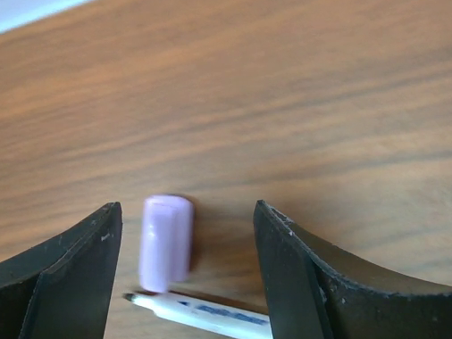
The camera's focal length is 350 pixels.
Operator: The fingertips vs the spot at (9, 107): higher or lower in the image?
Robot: Lower.
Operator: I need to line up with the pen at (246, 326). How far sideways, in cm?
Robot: right: 2.7
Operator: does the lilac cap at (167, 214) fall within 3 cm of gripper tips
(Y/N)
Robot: Y.
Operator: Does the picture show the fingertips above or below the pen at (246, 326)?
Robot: Above.
